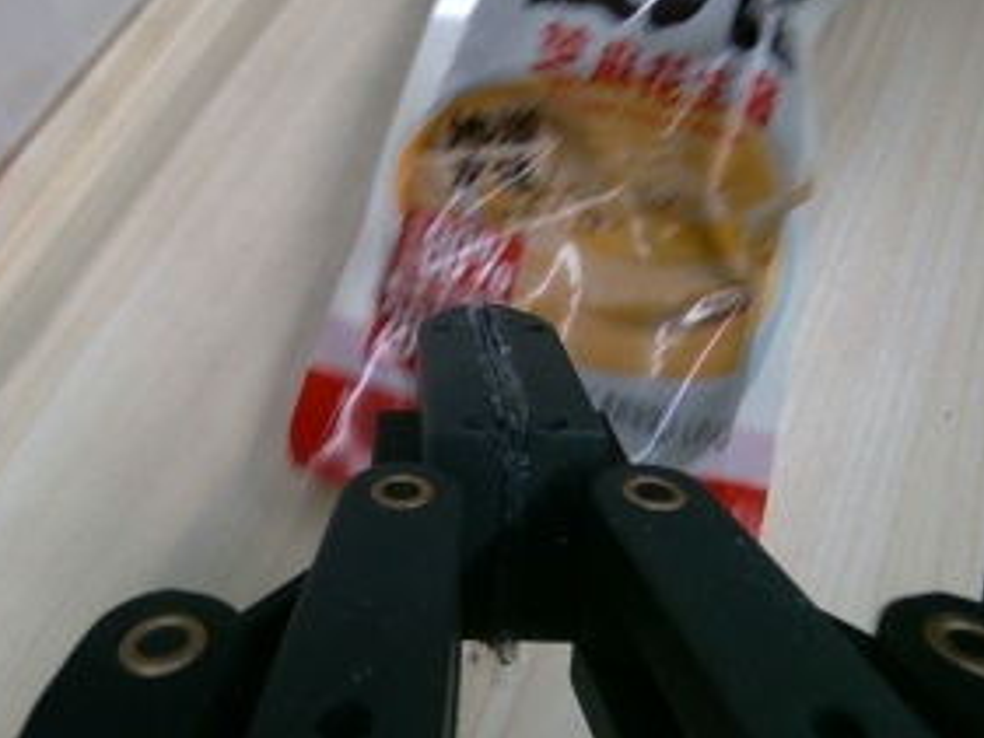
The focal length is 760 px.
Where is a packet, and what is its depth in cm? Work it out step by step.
Location: (590, 187)
Endpoints: (396, 138), (791, 233)
Span in the image = sqrt((791 - 396)^2 + (233 - 138)^2) = 406 px
True span: about 7.3 cm
Distance = focal length * true span / span in the image = 760 * 7.3 / 406 = 13.7 cm
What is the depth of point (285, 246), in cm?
16.9
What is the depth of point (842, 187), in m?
0.184
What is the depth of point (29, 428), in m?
0.152
